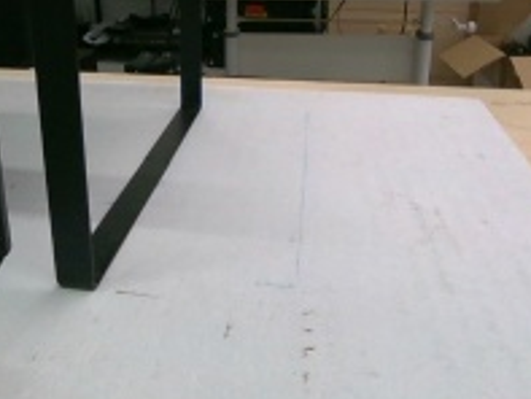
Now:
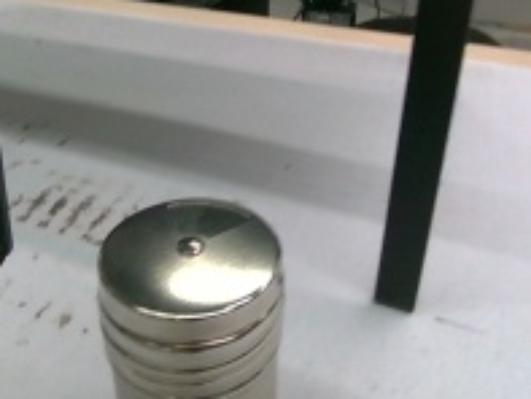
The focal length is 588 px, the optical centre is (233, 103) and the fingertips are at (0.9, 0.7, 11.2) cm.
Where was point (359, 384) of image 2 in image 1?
[19, 358]
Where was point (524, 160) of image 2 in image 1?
[244, 157]
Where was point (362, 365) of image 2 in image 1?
[27, 341]
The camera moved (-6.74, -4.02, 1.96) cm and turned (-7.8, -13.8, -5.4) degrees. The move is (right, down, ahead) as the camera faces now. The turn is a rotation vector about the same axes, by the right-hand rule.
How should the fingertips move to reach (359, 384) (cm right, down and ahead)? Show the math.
Match in image 1: (19, 358)
Lens distortion: small
Without the rotation = (19, 358) rotated by (7.8, 13.8, 5.4) degrees = (158, 244)
Parallax in x = 158 - 359 = -201 px
Pixels from centre = 158 - 233 = -75 px
Depth = (focal length · move right - pixels from centre · move ahead) / parallax = (588 · (-6.74) - (-75) · 1.96) / (-201) = (-3963.12 - (-147)) / (-201) = -3816.12 / (-201) = 19.0 cm
Right of the camera = (x - centre x) · depth / focal length = (359 - 233) · 19.0 / 588 = 4.1 cm
Down from the camera = (y - centre y) · depth / focal length = (384 - 103) · 19.0 / 588 = 9.1 cm
Offset = (right, down, depth) - fingertips = (4.1, 9.1, 19.0) - (0.9, 0.7, 11.2) = (3.2, 8.4, 7.8) cm
Would the fingertips close on that exact spot? no
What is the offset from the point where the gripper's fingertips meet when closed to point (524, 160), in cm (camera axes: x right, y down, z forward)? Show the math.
Match in image 1: (244, 157)
Lens distortion: small
Without the rotation = (244, 157) rotated by (7.8, 13.8, 5.4) degrees = (387, 85)
Parallax in x = 387 - 524 = -137 px
Pixels from centre = 387 - 233 = 154 px
Depth = (focal length · move right - pixels from centre · move ahead) / parallax = (588 · (-6.74) - 154 · 1.96) / (-137) = (-3963.12 - 301.84) / (-137) = -4264.96 / (-137) = 31.1 cm
Right of the camera = (x - centre x) · depth / focal length = (524 - 233) · 31.1 / 588 = 15.4 cm
Down from the camera = (y - centre y) · depth / focal length = (160 - 103) · 31.1 / 588 = 3.0 cm
Offset = (right, down, depth) - fingertips = (15.4, 3.0, 31.1) - (0.9, 0.7, 11.2) = (14.5, 2.3, 19.9) cm
Would the fingertips close on that exact spot? no
